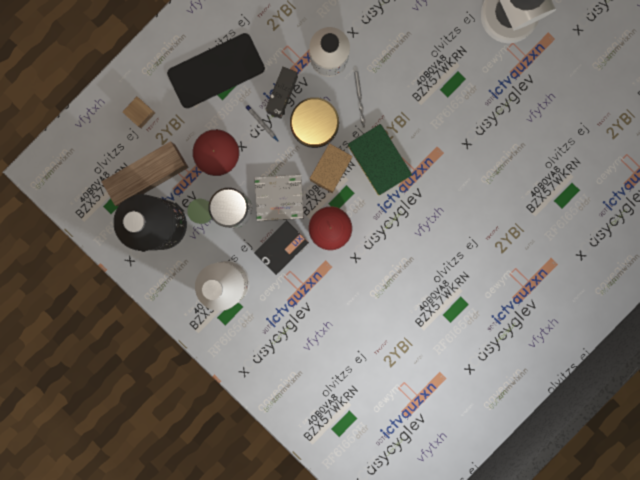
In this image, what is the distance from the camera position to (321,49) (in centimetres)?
191.5

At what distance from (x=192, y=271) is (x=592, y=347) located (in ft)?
2.328

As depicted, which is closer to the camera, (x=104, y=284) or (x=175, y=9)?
(x=175, y=9)

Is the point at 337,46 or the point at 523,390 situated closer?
the point at 337,46

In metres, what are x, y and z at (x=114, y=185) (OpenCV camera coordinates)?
(-0.346, -0.092, 1.985)

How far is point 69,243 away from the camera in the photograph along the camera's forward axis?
2.967m

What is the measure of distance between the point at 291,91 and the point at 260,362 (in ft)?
1.553

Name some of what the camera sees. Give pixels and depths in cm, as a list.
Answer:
- box (281, 92): 198.6 cm
- cap (199, 211): 202.1 cm

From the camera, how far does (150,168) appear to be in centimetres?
198.5

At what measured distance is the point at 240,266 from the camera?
6.608 ft

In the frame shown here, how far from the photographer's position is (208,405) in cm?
296.7

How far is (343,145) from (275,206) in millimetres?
161

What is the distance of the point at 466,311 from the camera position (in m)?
2.052

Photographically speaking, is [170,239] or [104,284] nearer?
[170,239]

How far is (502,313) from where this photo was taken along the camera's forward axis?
2052mm

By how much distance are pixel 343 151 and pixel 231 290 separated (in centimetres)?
31.5

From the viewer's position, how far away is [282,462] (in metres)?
2.967

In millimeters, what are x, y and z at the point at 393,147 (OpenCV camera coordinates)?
(127, -159, 2028)
